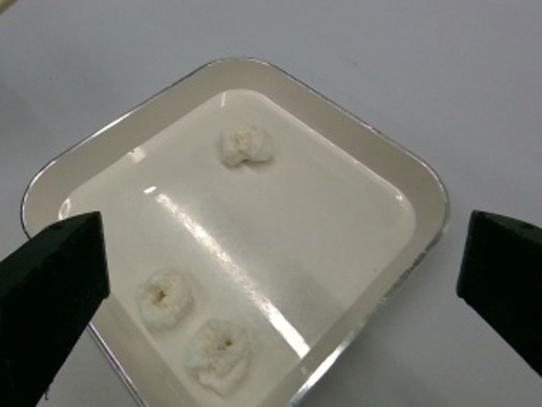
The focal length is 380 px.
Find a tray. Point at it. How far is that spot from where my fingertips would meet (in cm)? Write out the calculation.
Where the fingertips would meet: pixel (276, 220), depth ~ 11.2 cm
Tray: pixel (291, 234), depth ~ 17.1 cm
Forward = object depth - fingertip depth = 17.1 - 11.2 = 5.9 cm
Right of the fingertips ~ 1.2 cm
Down from the fingertips ~ 1.0 cm
Straight-line distance = sqrt(forward**2 + right**2 + down**2) = sqrt(5.9**2 + 1.2**2 + 1.0**2) = 6.1 cm
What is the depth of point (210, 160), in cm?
19.7
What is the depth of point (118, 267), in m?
0.17
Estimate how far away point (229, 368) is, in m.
0.14
